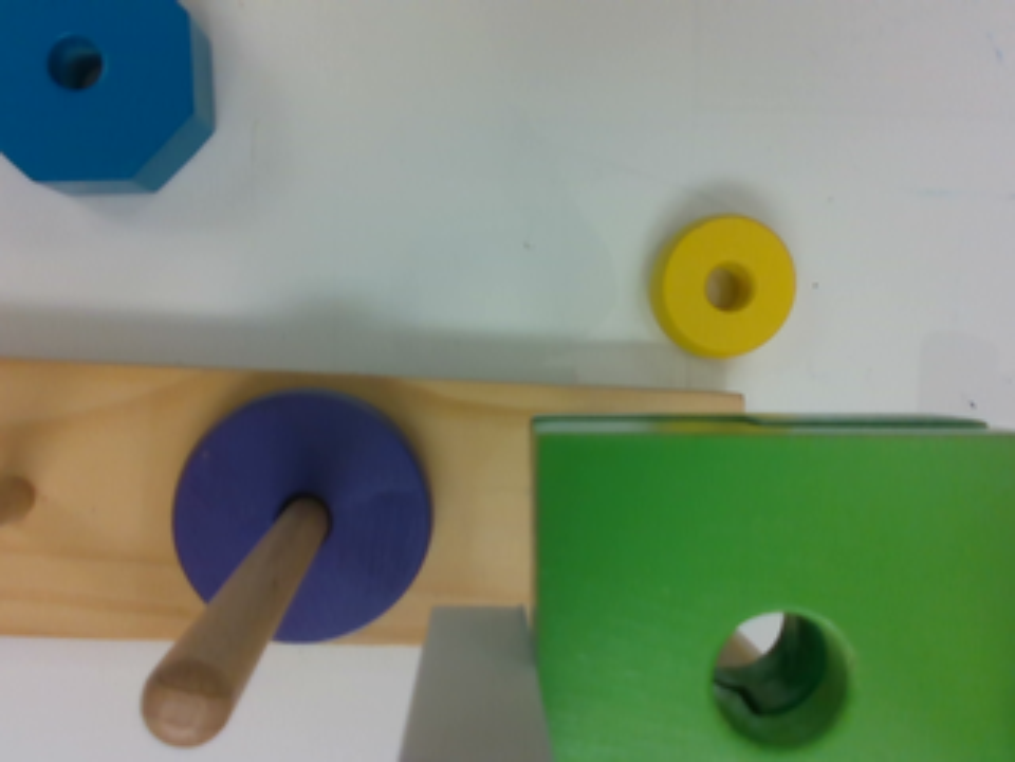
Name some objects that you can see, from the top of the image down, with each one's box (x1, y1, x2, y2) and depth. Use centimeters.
1. blue octagonal block: [0, 0, 216, 194], 29.1 cm
2. yellow round ring: [650, 216, 796, 359], 32.8 cm
3. wooden peg board: [0, 362, 742, 645], 30.0 cm
4. purple round disc: [174, 391, 431, 641], 28.7 cm

